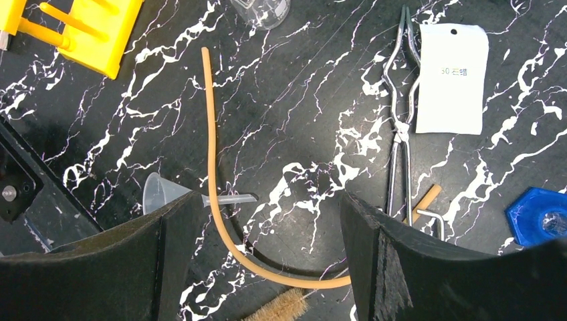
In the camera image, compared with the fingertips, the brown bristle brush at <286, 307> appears lower.
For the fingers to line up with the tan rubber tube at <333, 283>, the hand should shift 5.4 centimetres right.
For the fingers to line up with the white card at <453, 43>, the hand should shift 15.7 centimetres right.
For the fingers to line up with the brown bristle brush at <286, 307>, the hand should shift 1.0 centimetres right.
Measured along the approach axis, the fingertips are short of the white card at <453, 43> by 15.6 centimetres.
